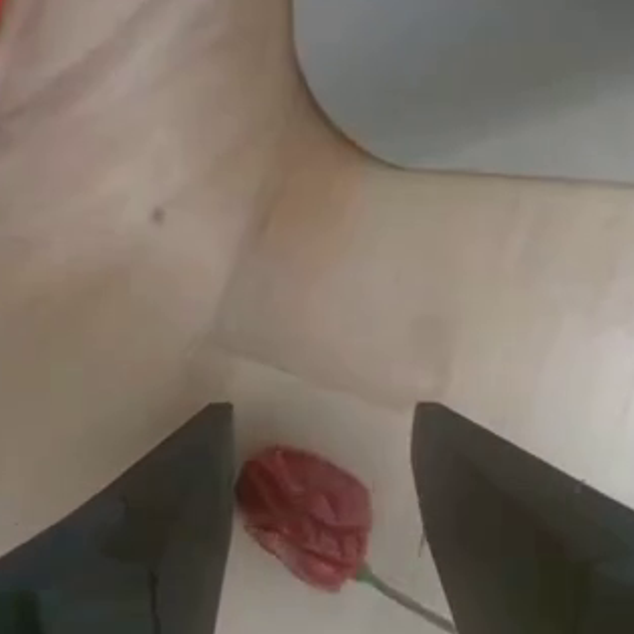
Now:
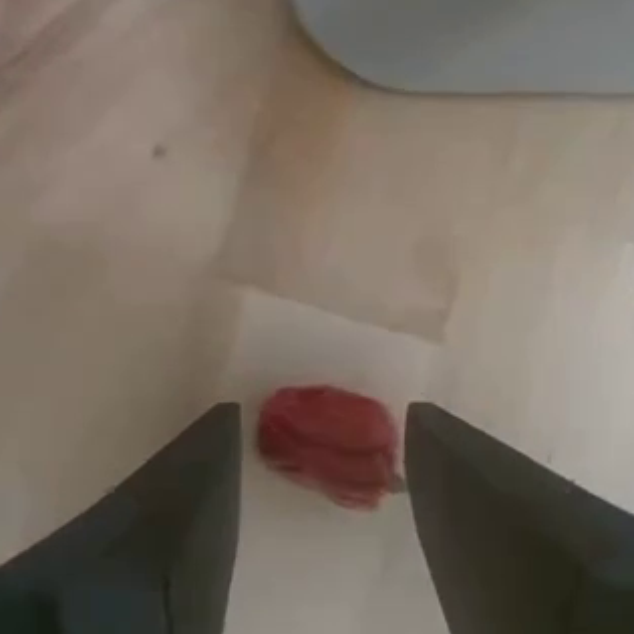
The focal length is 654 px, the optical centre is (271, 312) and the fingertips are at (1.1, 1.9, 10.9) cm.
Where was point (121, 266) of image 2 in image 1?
[112, 325]
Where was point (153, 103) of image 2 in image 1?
[156, 166]
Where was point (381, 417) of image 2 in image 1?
[362, 497]
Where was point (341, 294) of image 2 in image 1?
[335, 368]
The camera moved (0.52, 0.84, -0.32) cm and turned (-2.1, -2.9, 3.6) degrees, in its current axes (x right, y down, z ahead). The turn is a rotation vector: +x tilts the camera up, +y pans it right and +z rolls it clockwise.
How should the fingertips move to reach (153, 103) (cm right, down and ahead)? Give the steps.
Same point in image 1: (156, 166)
Lens distortion: small
Without the rotation = (156, 166) rotated by (2.1, 2.9, -3.6) degrees = (179, 148)
Disparity in y = 148 - 103 = 45 px
Pixels from centre = 148 - 312 = -164 px
Depth = (focal length * move down - pixels from centre * move ahead) / disparity = (654 * 0.84 - (-164) * (-0.32)) / 45 = (549.36 - 52.48) / 45 = 496.88 / 45 = 11.0 cm
Right of the camera = (x - centre x) * depth / focal length = (153 - 271) * 11.0 / 654 = -2.0 cm
Down from the camera = (y - centre y) * depth / focal length = (103 - 312) * 11.0 / 654 = -3.5 cm
From the fingertips = (right, down, depth) - fingertips = (-2.0, -3.5, 11.0) - (1.1, 1.9, 10.9) = (-3.1, -5.4, 0.1) cm
Between the fingers? no
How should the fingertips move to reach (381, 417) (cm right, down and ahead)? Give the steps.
Same point in image 1: (362, 497)
Lens distortion: small
Without the rotation = (362, 497) rotated by (2.1, 2.9, -3.6) degrees = (406, 466)
Disparity in y = 466 - 417 = 49 px
Pixels from centre = 466 - 312 = 154 px
Depth = (focal length * move down - pixels from centre * move ahead) / disparity = (654 * 0.84 - 154 * (-0.32)) / 49 = (549.36 - (-49.28)) / 49 = 598.64 / 49 = 12.2 cm
Right of the camera = (x - centre x) * depth / focal length = (381 - 271) * 12.2 / 654 = 2.1 cm
Down from the camera = (y - centre y) * depth / focal length = (417 - 312) * 12.2 / 654 = 2.0 cm
From the fingertips = (right, down, depth) - fingertips = (2.1, 2.0, 12.2) - (1.1, 1.9, 10.9) = (1.0, 0.1, 1.3) cm
Between the fingers? maybe
